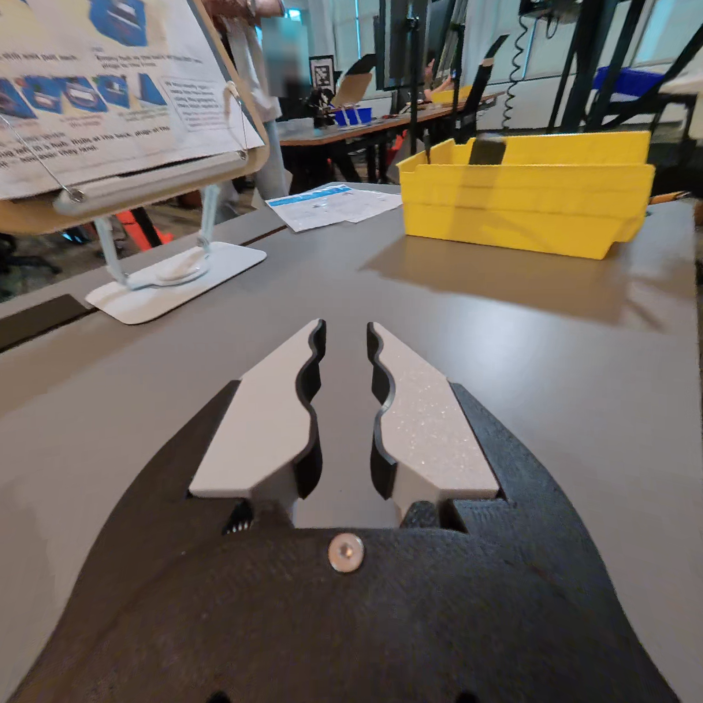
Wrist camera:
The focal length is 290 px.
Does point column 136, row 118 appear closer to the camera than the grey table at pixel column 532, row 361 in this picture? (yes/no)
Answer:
no
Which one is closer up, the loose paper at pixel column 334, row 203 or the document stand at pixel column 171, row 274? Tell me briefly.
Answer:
Looks like the document stand.
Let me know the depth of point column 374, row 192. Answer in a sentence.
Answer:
The depth is 711 mm.
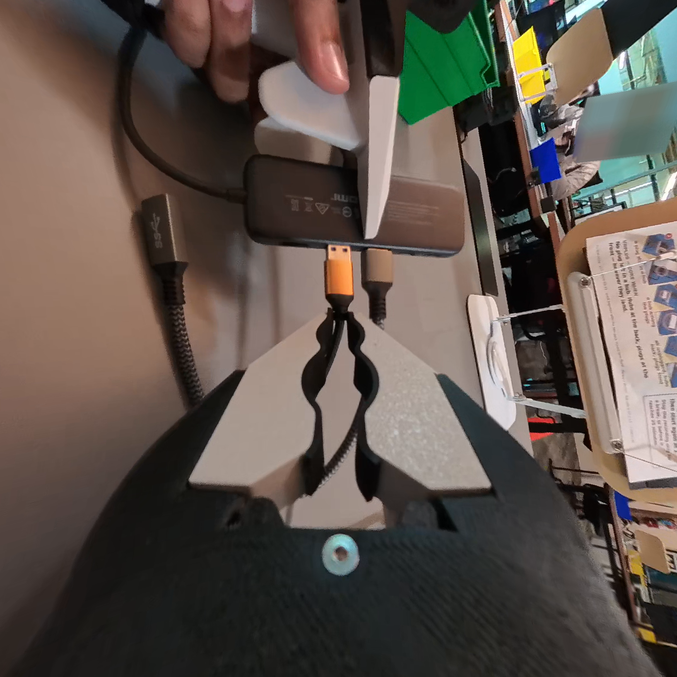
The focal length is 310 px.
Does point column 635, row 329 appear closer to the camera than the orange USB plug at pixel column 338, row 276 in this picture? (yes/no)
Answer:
no
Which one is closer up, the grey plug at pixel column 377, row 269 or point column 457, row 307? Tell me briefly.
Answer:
Looks like the grey plug at pixel column 377, row 269.
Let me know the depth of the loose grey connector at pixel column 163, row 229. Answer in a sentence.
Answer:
The depth is 136 mm.
